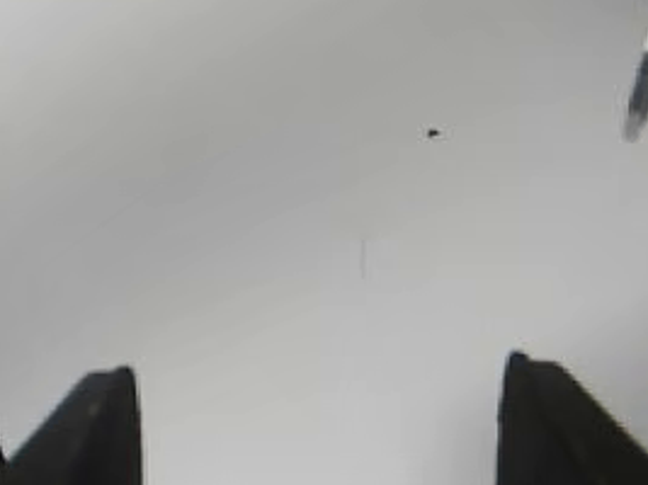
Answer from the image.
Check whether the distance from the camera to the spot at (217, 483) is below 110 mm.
no
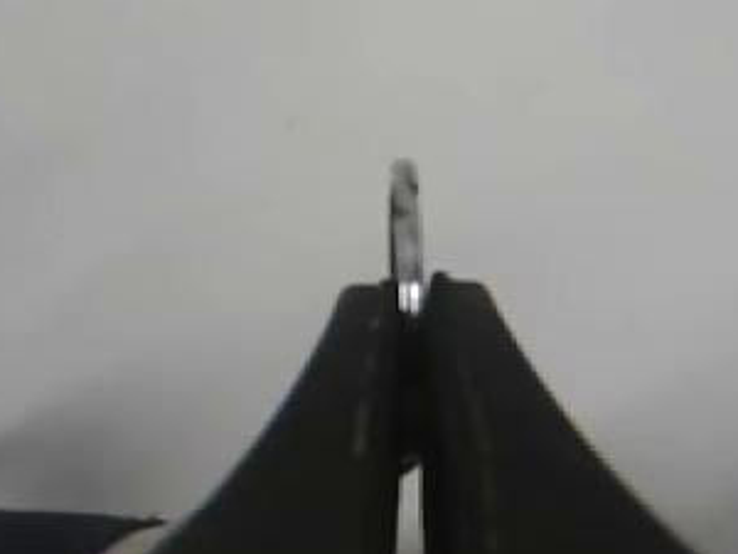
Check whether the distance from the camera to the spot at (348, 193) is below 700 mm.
yes
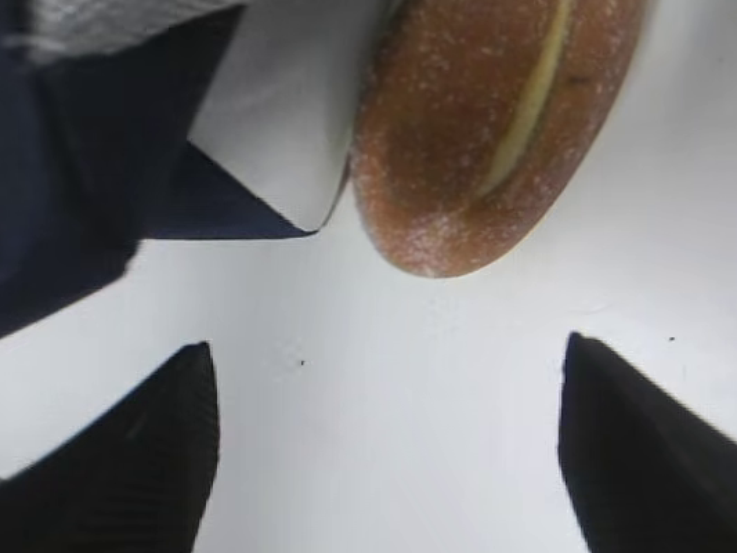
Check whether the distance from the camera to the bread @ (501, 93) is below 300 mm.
yes
